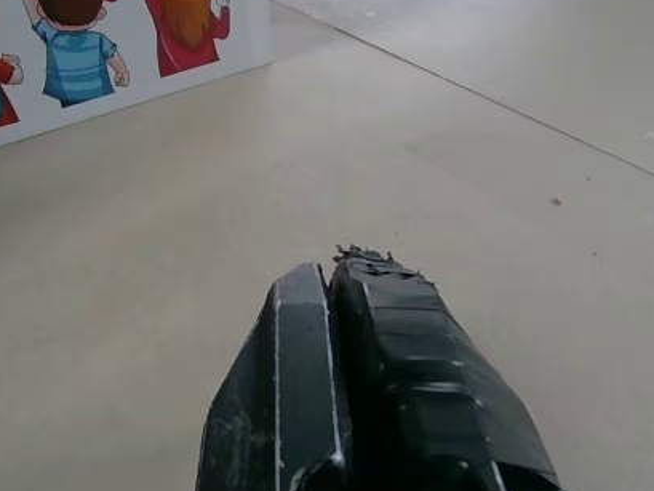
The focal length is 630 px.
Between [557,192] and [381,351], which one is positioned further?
[557,192]

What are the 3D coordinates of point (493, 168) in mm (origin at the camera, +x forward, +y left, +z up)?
(188, -48, 22)

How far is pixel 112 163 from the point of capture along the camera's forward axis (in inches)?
7.51

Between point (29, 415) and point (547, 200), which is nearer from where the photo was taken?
point (29, 415)

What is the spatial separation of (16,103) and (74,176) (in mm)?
30

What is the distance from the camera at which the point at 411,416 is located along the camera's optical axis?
6.2 centimetres

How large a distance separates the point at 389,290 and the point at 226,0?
0.154 metres

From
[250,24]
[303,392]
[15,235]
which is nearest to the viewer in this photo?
[303,392]

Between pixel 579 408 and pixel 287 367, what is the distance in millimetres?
87

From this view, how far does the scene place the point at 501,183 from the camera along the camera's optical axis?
0.183 m

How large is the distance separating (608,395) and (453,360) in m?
0.081

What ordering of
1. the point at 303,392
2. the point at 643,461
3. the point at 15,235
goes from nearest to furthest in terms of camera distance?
the point at 303,392, the point at 643,461, the point at 15,235

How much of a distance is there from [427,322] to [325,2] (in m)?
0.230

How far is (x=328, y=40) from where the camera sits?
0.816ft

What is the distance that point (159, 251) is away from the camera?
164 millimetres

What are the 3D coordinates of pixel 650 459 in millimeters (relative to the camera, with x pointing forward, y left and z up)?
(125, -60, -40)

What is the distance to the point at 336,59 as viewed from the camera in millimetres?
237

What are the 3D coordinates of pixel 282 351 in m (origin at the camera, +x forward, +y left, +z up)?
(0.069, 0.005, -0.011)

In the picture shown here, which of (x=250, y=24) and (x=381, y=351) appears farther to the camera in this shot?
(x=250, y=24)

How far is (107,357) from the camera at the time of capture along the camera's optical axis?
0.455 feet

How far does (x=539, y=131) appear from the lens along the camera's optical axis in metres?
0.201

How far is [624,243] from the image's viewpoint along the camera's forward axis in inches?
6.51

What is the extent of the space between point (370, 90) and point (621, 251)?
9.9 cm
